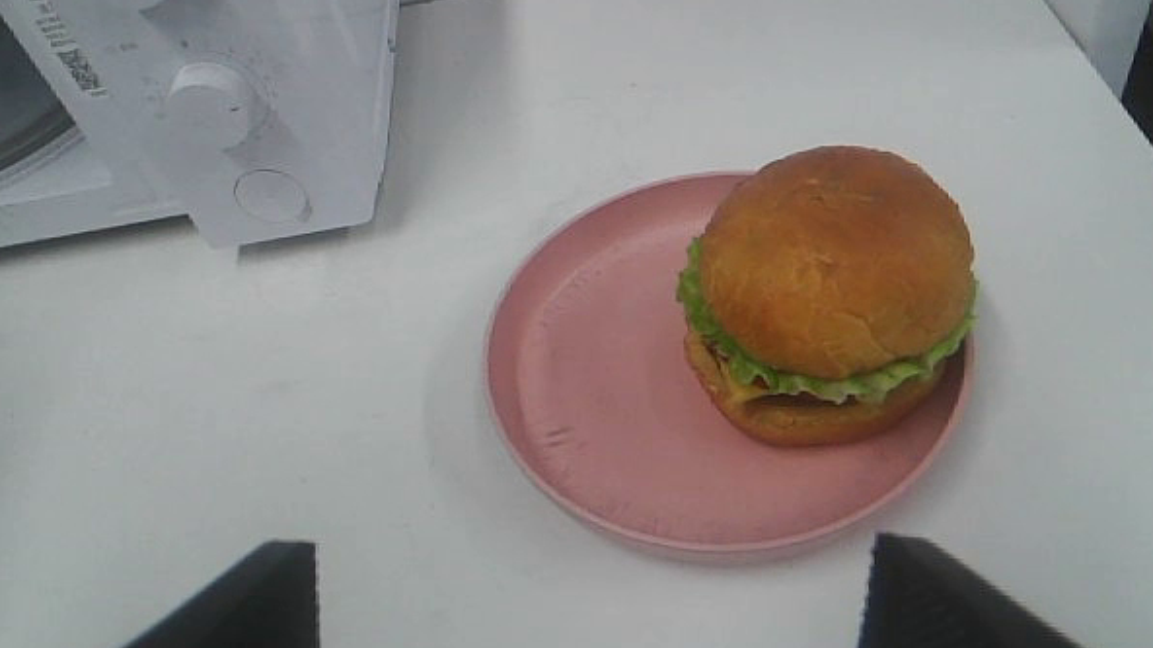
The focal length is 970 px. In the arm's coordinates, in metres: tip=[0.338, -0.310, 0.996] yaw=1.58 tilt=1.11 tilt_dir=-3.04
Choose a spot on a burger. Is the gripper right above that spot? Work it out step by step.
Burger: at (830, 290)
Where the gripper would land: below the image
Error right in the image ≈ 0.067 m
Error up in the image ≈ 0.193 m
Image right, in the arm's axes = (cos(yaw), sin(yaw)) = (cos(1.58), sin(1.58)) = (-0.009, 1.000)
Image up, in the arm's axes = (-sin(yaw), cos(yaw)) = (-1.000, -0.009)
Move = error right * image right + error up * image up = 0.067 * (-0.009, 1.000) + 0.193 * (-1.000, -0.009) = (-0.194, 0.065) m
New position = tip + move = (0.338, -0.310) + (-0.194, 0.065) = (0.144, -0.245) m
Distance to move = sqrt((-0.194)^2 + 0.065^2) = 0.205 m
Lined up (within 0.02 m)? 0.205 >= 0.02, so no
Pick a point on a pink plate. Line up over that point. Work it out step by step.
Pink plate: at (591, 413)
Where the gripper would land: below the image
Error right in the image ≈ -0.033 m
Error up in the image ≈ 0.212 m
Image right, in the arm's axes = (cos(yaw), sin(yaw)) = (cos(1.58), sin(1.58)) = (-0.009, 1.000)
Image up, in the arm's axes = (-sin(yaw), cos(yaw)) = (-1.000, -0.009)
Move = error right * image right + error up * image up = -0.033 * (-0.009, 1.000) + 0.212 * (-1.000, -0.009) = (-0.212, -0.035) m
New position = tip + move = (0.338, -0.310) + (-0.212, -0.035) = (0.126, -0.345) m
Distance to move = sqrt((-0.212)^2 + (-0.035)^2) = 0.215 m
Lined up before the move (within 0.02 m)? 0.215 >= 0.02, so no
